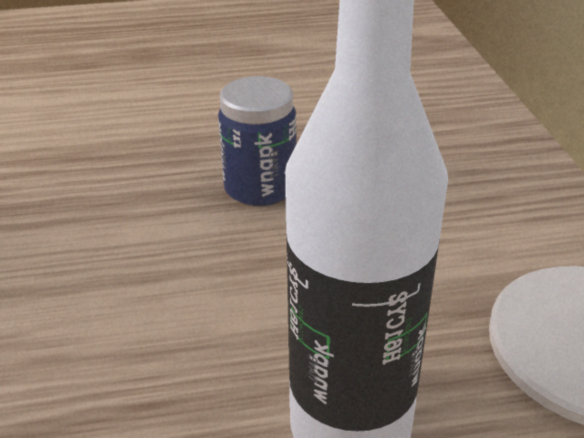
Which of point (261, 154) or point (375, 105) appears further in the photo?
point (261, 154)

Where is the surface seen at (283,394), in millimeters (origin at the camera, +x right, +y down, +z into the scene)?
(-6, 114, 469)

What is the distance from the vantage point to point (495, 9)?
128.74 inches

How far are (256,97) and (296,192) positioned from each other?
27.8 cm

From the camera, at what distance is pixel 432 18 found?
968 millimetres

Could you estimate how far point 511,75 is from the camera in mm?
2743

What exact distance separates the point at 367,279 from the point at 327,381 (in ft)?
0.255

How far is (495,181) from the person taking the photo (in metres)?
0.661

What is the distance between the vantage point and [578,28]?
3087mm

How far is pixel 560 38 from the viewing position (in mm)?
3007

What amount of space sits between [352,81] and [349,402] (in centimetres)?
17.7

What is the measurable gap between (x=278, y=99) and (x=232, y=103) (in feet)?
0.123

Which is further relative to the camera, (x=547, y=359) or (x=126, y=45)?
(x=126, y=45)

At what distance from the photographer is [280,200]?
2.066ft

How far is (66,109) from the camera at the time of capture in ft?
2.555

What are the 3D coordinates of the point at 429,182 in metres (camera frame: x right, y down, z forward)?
(0.060, -0.016, 0.316)

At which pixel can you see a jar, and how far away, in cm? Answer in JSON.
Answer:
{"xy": [256, 139], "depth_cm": 58.6}

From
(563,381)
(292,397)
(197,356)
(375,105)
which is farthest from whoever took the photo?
(197,356)
